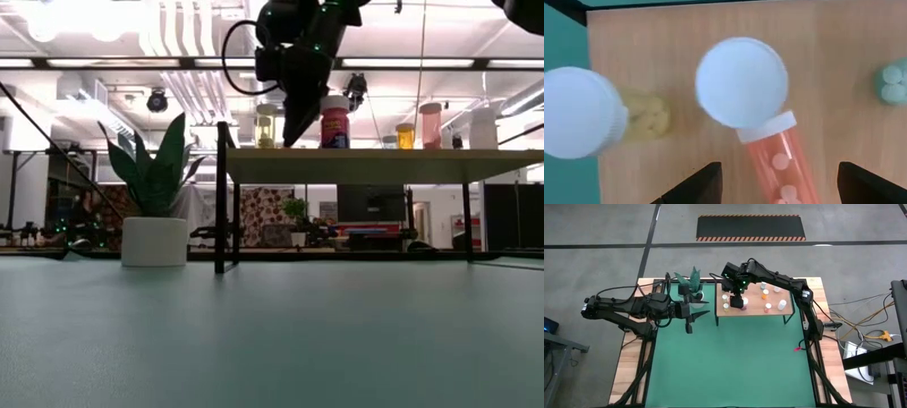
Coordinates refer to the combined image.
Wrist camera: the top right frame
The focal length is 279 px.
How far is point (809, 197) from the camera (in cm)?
13.0
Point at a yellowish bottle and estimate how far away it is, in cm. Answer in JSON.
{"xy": [576, 113], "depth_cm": 7.7}
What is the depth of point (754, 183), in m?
0.141
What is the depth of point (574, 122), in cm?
7.7
